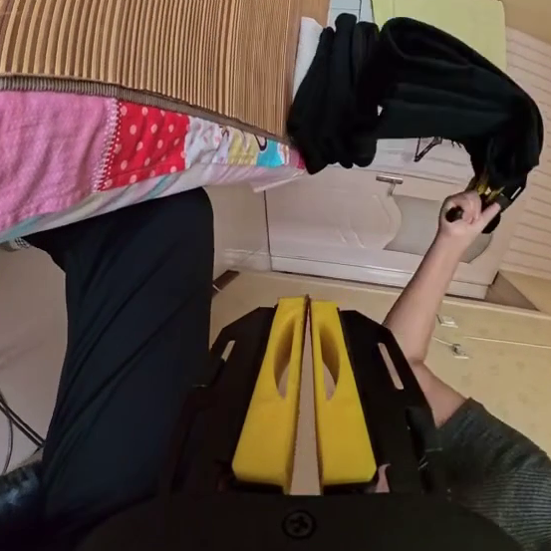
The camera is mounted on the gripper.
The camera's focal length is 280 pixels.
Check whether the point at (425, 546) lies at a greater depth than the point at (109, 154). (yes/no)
no
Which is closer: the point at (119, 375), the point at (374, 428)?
the point at (374, 428)
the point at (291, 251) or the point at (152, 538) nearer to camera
the point at (152, 538)
